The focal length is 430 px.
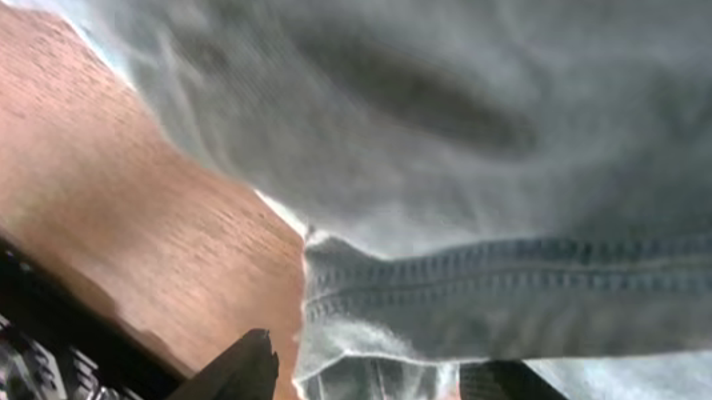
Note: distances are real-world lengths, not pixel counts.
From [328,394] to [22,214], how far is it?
22.5 centimetres

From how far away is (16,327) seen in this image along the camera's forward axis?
10.05 inches

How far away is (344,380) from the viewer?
0.356 feet

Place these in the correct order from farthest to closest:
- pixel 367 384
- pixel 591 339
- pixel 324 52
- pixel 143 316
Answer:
pixel 143 316 > pixel 367 384 > pixel 591 339 > pixel 324 52

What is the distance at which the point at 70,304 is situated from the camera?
0.886 ft

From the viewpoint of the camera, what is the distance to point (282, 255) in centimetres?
15.4

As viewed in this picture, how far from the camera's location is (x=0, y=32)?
0.542ft

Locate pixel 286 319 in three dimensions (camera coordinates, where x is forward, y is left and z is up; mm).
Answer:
(174, 28, -47)

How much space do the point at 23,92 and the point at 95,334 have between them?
0.151 metres

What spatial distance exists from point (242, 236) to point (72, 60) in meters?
0.086

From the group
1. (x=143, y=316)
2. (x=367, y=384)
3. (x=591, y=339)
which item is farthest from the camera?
(x=143, y=316)

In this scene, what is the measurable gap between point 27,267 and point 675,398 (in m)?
0.335

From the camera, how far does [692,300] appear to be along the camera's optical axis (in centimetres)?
6.3

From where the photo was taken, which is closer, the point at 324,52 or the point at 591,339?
the point at 324,52

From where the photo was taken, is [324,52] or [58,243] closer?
[324,52]

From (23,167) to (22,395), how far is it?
17.1 centimetres

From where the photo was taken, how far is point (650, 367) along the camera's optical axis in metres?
0.085

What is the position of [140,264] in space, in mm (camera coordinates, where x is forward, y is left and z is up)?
(207, 102, -31)

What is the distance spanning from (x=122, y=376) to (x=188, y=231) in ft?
0.448

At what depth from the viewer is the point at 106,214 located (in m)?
0.198

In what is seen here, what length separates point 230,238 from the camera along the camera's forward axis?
164 millimetres

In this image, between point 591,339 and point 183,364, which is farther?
point 183,364

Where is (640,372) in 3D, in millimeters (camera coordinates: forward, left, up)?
(87, -58, -35)
